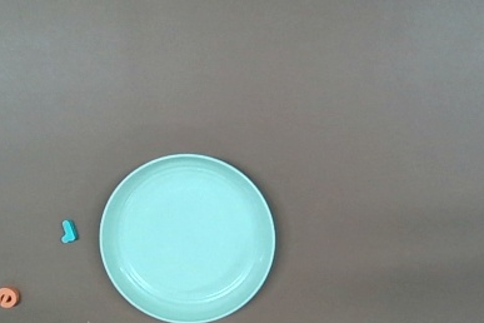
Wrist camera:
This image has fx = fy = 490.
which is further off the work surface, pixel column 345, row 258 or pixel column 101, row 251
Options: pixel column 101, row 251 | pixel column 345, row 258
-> pixel column 101, row 251
